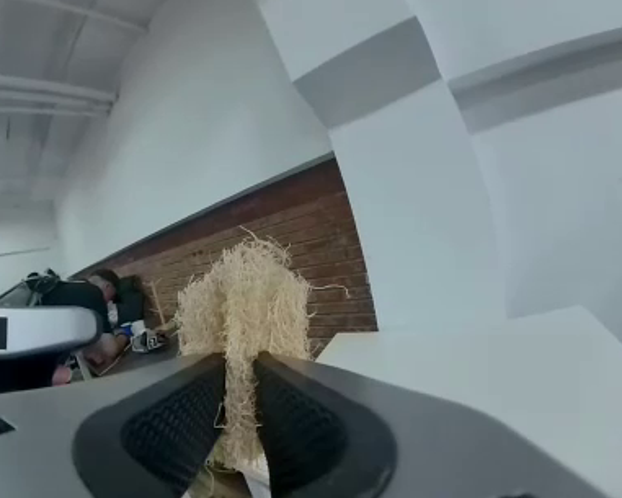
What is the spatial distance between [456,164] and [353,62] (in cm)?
40.4

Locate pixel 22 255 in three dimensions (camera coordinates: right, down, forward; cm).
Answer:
(-480.7, 23.3, 238.5)

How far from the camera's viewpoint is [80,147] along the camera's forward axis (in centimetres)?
195.0

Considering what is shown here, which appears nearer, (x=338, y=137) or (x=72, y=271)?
(x=338, y=137)

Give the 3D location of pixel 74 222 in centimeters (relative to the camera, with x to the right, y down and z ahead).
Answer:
(-311.9, -30.8, 231.2)

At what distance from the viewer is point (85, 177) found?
1.94 metres

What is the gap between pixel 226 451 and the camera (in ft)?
0.32

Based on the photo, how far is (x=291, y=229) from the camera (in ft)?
3.79

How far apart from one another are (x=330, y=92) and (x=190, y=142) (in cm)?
85.9

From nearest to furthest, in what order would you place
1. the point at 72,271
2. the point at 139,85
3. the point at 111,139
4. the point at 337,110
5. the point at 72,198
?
the point at 337,110, the point at 139,85, the point at 111,139, the point at 72,198, the point at 72,271

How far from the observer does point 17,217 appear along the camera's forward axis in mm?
2287

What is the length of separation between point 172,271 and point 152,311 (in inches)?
23.08

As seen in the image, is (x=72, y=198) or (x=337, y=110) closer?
(x=337, y=110)

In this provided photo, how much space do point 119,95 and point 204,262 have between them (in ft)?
5.44

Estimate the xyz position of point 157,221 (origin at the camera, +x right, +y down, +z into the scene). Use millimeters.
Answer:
(-996, -176, 1397)

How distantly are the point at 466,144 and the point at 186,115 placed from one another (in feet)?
4.25

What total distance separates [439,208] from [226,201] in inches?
36.31

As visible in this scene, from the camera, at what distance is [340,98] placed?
27.92 inches

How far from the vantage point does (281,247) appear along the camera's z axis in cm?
119.5

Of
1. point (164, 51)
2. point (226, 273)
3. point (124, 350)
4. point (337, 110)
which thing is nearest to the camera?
point (226, 273)

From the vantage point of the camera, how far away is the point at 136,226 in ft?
5.06

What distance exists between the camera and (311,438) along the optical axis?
72mm

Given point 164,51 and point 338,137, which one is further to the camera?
point 164,51
